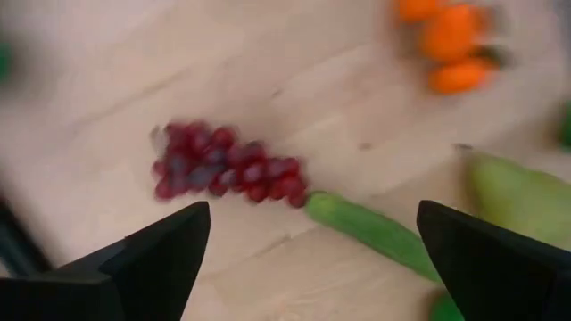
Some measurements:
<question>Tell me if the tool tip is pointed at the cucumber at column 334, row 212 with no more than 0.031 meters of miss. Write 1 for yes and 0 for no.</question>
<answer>0</answer>
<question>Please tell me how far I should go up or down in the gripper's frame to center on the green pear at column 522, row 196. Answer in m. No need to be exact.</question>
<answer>0.06 down</answer>
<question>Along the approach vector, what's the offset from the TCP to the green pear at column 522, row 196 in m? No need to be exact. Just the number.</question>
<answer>0.13</answer>
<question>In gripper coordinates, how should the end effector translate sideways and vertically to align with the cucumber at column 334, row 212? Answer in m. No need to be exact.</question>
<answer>0.03 right; 0.07 down</answer>
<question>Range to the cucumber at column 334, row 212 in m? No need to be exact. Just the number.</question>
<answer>0.25</answer>
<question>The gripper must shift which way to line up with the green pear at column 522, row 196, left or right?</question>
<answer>right</answer>
